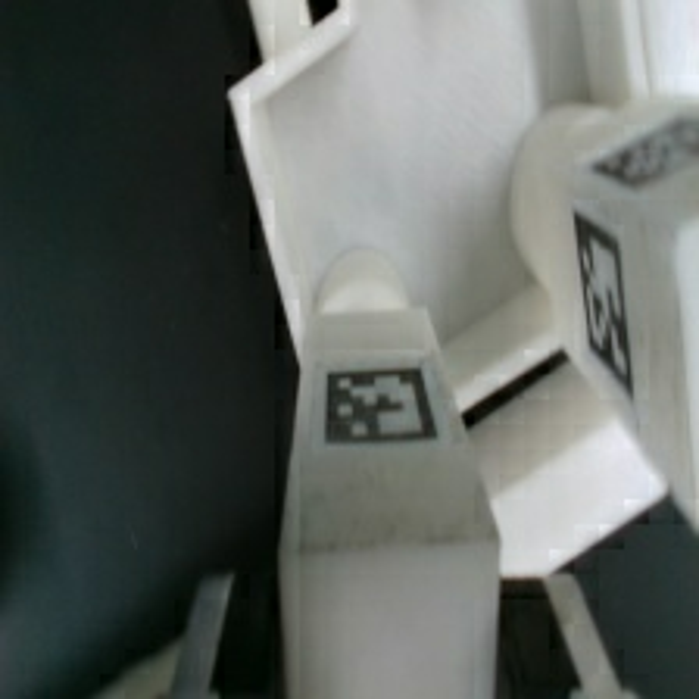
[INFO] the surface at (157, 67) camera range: 15 centimetres
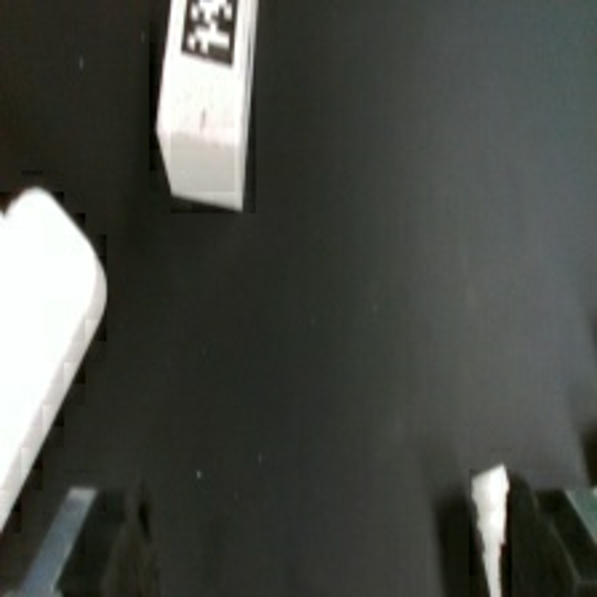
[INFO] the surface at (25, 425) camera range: 14 centimetres
